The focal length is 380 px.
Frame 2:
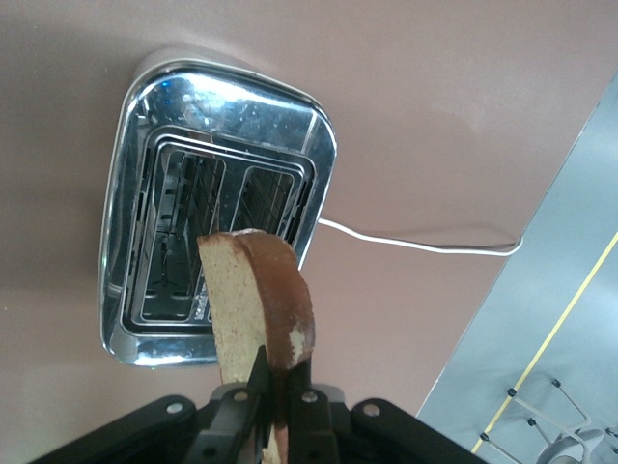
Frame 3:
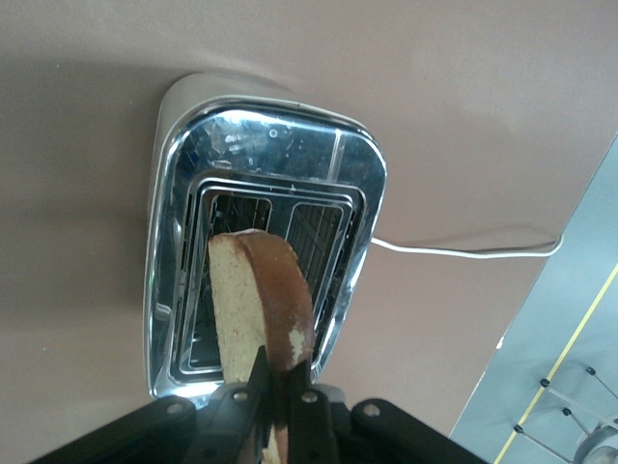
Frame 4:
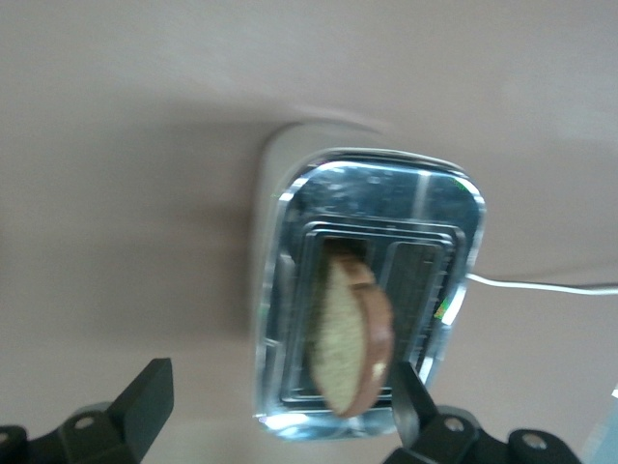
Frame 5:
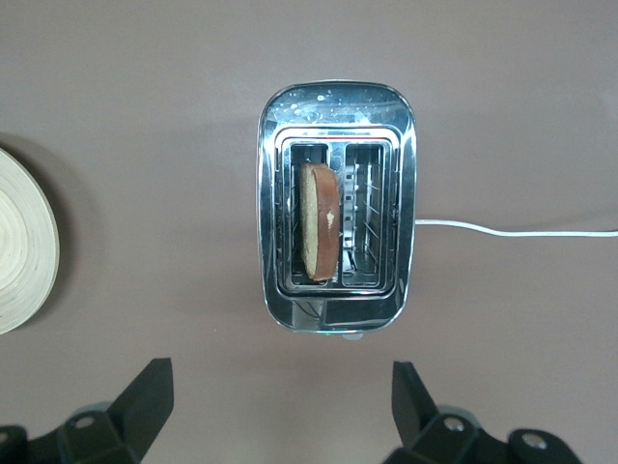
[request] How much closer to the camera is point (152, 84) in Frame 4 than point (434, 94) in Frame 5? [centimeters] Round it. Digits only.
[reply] 16
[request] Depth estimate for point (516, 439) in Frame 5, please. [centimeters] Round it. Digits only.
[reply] 10
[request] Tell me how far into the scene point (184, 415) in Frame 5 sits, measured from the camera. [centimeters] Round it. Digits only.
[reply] 61
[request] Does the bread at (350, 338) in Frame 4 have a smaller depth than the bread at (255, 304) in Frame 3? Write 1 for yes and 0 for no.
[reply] 0
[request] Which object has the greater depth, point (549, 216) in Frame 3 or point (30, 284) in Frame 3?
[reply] point (549, 216) in Frame 3
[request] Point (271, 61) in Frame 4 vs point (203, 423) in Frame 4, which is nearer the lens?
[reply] point (271, 61) in Frame 4
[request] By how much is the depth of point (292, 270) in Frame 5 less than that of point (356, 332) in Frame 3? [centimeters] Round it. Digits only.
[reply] 21
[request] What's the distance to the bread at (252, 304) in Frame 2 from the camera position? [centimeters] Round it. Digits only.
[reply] 16
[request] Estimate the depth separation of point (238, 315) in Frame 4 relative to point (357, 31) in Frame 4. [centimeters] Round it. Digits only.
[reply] 10
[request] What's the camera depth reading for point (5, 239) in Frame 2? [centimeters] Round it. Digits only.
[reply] 40
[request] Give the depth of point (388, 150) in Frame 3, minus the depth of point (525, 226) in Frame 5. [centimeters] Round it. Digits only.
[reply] -8
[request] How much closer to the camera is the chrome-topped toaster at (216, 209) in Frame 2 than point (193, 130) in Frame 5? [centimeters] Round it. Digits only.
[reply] 25
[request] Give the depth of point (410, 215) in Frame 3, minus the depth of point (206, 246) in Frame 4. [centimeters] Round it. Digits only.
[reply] 10
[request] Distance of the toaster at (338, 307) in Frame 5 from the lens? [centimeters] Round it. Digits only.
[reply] 38
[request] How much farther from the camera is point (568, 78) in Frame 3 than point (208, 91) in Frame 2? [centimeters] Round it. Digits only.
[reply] 28
